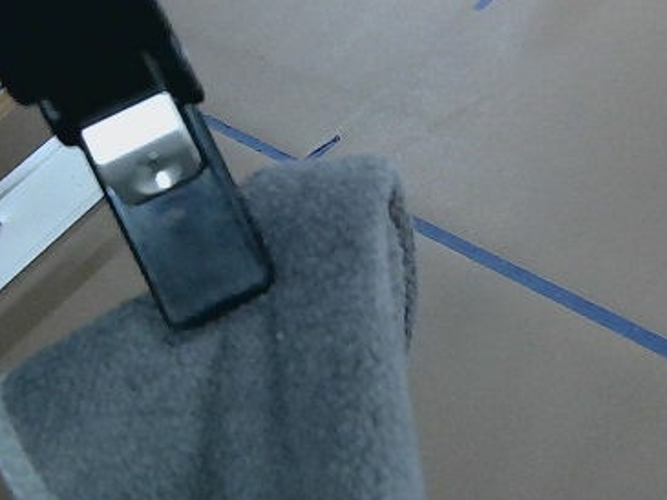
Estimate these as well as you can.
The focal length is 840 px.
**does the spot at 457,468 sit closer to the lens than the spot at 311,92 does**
yep

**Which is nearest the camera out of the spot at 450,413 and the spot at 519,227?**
The spot at 450,413 is closest.

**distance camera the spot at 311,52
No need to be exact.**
It's roughly 29 inches from the lens.

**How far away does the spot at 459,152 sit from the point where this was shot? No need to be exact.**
Roughly 23 inches from the viewpoint.

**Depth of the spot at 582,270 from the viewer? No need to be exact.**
I'd estimate 19 inches.

